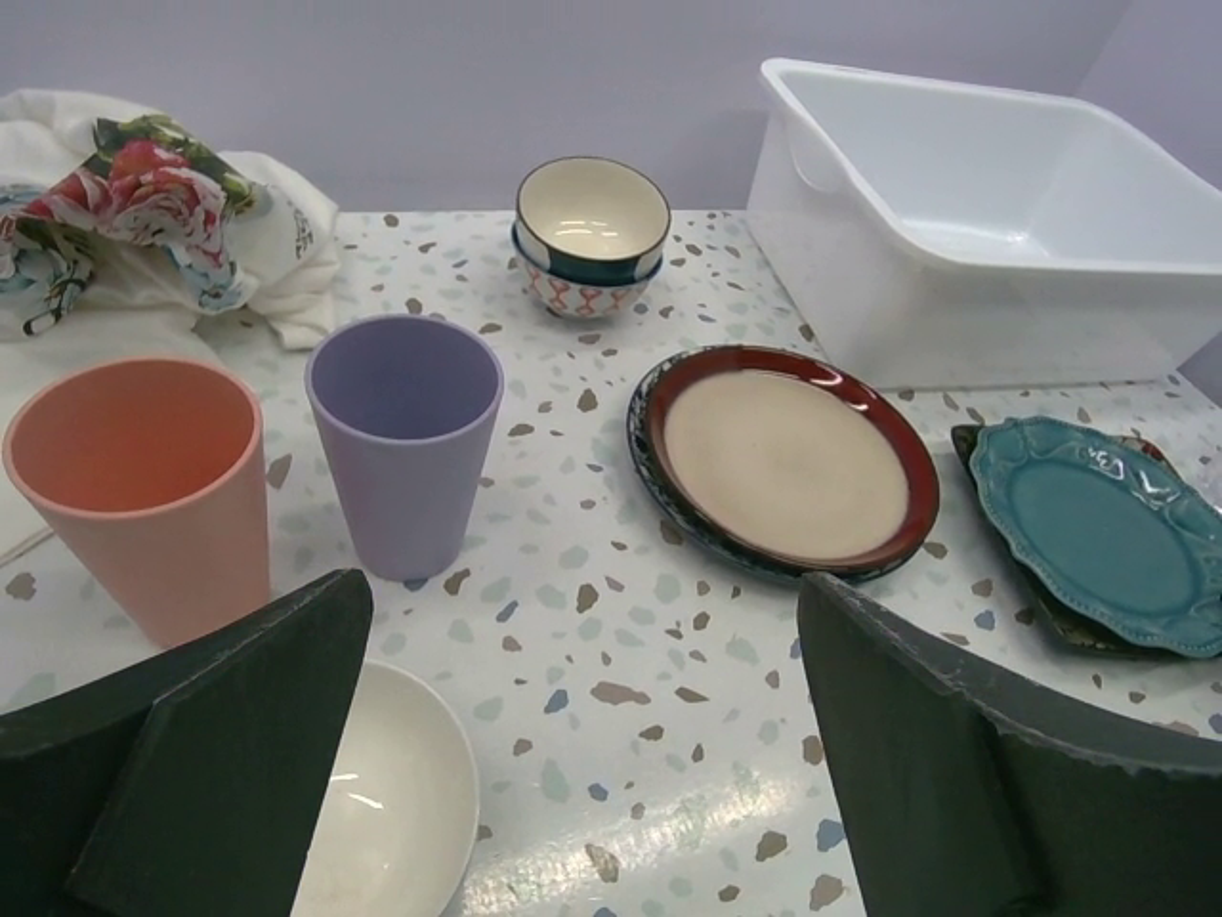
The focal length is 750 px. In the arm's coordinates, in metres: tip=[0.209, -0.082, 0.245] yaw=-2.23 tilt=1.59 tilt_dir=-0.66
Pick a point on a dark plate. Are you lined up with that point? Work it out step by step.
Dark plate: pixel (663, 383)
Where the gripper would land if it went straight down: (498, 890)
Gap right in the image ≈ 0.079 m
Gap up in the image ≈ 0.311 m
Image right, in the arm's axes = (cos(yaw), sin(yaw)) = (cos(-2.23), sin(-2.23)) = (-0.612, -0.790)
Image up, in the arm's axes = (-sin(yaw), cos(yaw)) = (0.790, -0.612)
Move = gap right · image right + gap up · image up = 0.079 · (-0.612, -0.790) + 0.311 · (0.790, -0.612) = (0.197, -0.253) m
Goal = tip + move = (0.209, -0.082) + (0.197, -0.253) = (0.406, -0.335) m
Distance to move = √(0.197² + (-0.253)²) = 0.321 m
Lined up (within 0.02 m)? 0.321 ≥ 0.02, so no
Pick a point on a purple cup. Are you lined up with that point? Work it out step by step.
Purple cup: pixel (405, 390)
Where the gripper would land if it went straight down: (498, 890)
Gap right in the image ≈ -0.075 m
Gap up in the image ≈ 0.205 m
Image right, in the arm's axes = (cos(yaw), sin(yaw)) = (cos(-2.23), sin(-2.23)) = (-0.612, -0.790)
Image up, in the arm's axes = (-sin(yaw), cos(yaw)) = (0.790, -0.612)
Move = gap right · image right + gap up · image up = -0.075 · (-0.612, -0.790) + 0.205 · (0.790, -0.612) = (0.208, -0.066) m
Goal = tip + move = (0.209, -0.082) + (0.208, -0.066) = (0.417, -0.148) m
Distance to move = √(0.208² + (-0.066)²) = 0.218 m
Lined up (within 0.02 m)? 0.218 ≥ 0.02, so no
